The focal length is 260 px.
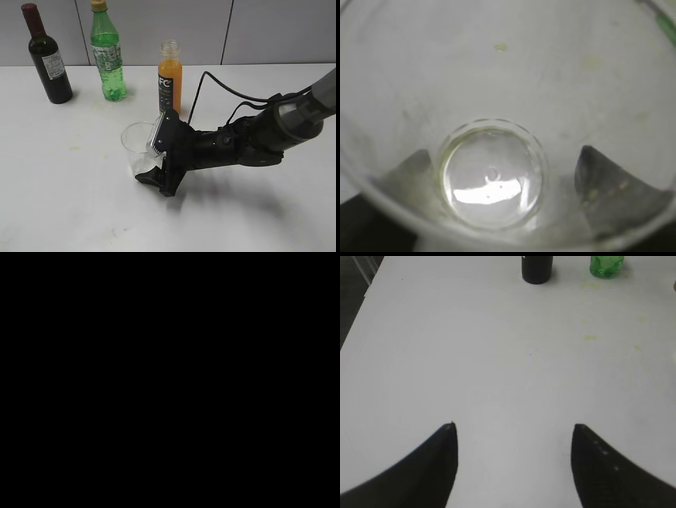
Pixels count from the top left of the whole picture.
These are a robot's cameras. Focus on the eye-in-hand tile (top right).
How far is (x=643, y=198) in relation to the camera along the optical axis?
8.1cm

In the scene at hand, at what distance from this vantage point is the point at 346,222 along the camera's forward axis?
0.065 meters

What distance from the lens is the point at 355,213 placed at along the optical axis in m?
0.069

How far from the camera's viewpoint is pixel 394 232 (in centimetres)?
8.2

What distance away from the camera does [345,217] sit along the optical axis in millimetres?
68

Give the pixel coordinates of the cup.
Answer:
[492,178]

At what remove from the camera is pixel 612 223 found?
0.094 metres

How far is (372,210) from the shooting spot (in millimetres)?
71
